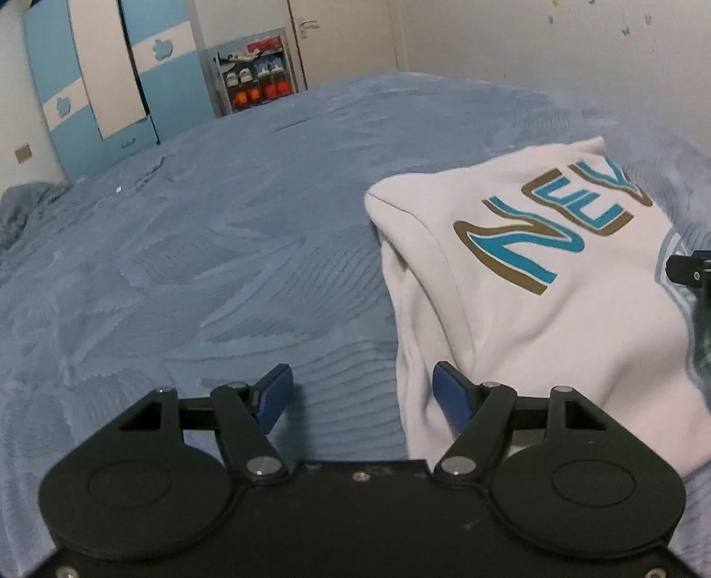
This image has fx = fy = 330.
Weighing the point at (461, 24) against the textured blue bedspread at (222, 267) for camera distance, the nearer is the textured blue bedspread at (222, 267).
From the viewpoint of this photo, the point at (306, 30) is 75.1 inches away.
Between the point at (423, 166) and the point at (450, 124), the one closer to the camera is the point at (423, 166).
